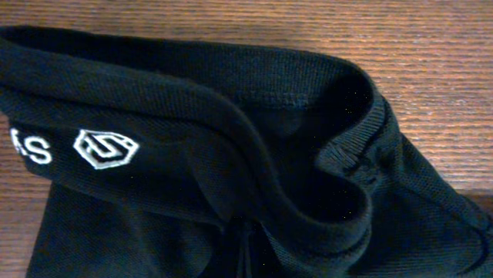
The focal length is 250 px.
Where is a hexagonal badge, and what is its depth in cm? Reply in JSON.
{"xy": [105, 147], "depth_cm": 8.8}
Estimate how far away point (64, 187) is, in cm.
9.6
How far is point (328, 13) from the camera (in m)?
0.09
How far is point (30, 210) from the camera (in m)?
0.10
